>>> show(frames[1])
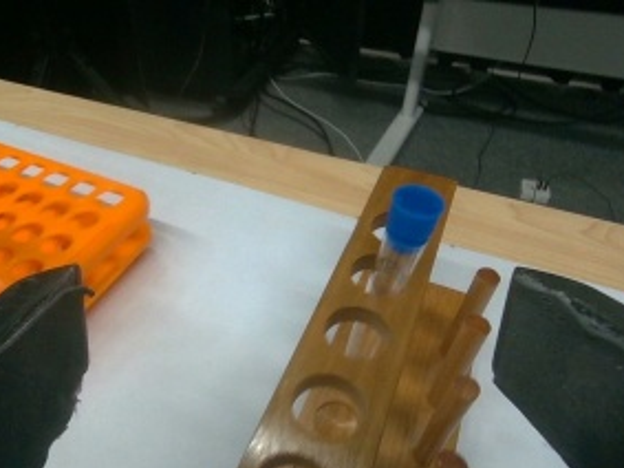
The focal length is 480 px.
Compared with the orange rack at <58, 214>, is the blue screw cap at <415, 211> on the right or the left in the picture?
right
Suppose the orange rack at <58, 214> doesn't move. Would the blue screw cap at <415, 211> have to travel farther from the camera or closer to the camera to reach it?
farther
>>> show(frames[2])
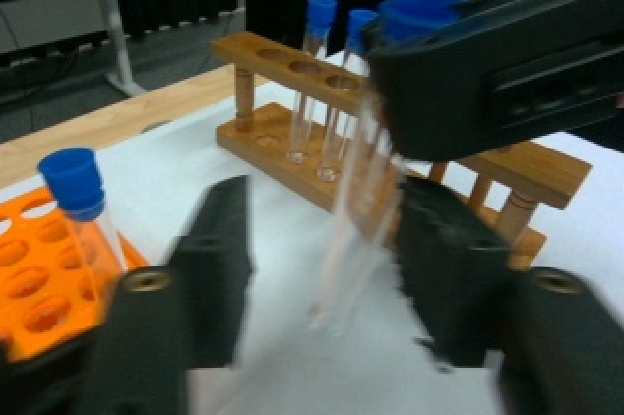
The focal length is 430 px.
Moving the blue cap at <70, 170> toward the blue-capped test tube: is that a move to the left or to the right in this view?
right
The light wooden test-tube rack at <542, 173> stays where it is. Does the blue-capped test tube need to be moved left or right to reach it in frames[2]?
right
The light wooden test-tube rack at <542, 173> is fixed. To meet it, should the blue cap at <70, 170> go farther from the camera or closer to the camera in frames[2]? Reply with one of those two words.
farther
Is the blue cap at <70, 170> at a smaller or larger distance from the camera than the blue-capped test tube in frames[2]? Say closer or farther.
closer
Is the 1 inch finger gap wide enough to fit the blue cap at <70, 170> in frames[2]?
yes
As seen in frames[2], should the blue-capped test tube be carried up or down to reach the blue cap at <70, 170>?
down
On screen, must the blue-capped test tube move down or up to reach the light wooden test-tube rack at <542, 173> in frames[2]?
down
